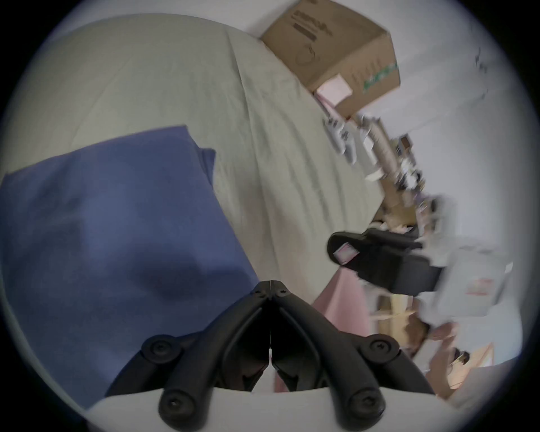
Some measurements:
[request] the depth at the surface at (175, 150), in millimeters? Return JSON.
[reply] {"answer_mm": 125}
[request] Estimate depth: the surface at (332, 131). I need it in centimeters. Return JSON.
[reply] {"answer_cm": 45.4}
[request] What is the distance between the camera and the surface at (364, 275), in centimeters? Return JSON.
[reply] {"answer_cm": 13.5}
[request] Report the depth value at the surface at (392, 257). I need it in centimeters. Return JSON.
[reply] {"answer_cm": 11.0}
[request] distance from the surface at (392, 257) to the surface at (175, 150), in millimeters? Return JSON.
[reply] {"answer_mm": 218}
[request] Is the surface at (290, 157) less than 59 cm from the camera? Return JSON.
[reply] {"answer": true}
